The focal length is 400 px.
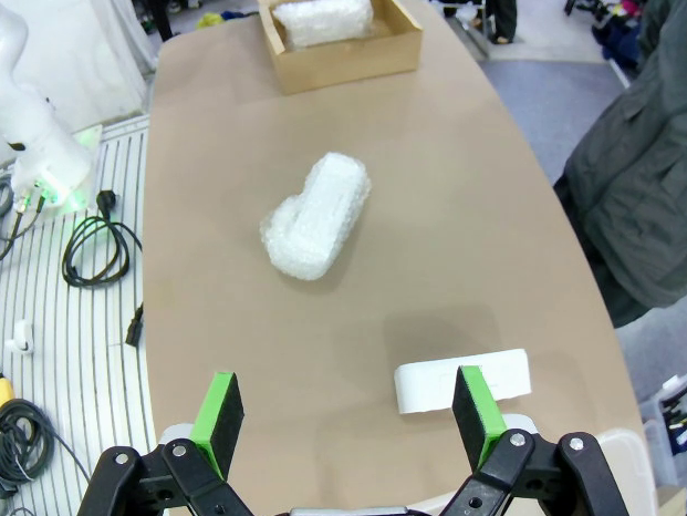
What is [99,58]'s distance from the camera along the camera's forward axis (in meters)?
1.42

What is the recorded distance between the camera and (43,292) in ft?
2.06

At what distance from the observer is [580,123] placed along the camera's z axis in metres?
1.88

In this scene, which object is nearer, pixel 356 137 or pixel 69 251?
pixel 356 137

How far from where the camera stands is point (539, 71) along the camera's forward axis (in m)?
2.05

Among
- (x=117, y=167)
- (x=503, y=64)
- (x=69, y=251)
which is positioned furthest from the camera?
(x=503, y=64)

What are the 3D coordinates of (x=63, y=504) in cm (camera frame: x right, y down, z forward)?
(-46.6, 40.8, 46.4)

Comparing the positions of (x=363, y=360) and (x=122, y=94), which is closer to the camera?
(x=363, y=360)

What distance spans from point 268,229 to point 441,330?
0.23 meters

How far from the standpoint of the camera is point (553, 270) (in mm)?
491

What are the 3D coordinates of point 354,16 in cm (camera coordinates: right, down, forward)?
(1.9, -40.1, 58.9)

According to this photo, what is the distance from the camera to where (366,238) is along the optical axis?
51.4 centimetres

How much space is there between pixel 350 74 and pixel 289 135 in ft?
0.51

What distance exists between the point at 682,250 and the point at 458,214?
14.68 inches

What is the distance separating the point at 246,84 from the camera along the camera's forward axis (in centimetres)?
64.9

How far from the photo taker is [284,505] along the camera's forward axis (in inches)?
14.82

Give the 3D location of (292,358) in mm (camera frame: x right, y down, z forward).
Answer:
(-58, 114, 449)

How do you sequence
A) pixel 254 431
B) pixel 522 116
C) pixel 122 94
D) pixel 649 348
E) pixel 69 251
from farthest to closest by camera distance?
pixel 522 116, pixel 122 94, pixel 649 348, pixel 69 251, pixel 254 431

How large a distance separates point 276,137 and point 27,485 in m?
0.75

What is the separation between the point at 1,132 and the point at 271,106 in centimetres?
51.3

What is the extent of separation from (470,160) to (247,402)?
1.477 ft

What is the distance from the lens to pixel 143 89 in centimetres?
177.8

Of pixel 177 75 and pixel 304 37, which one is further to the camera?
pixel 177 75
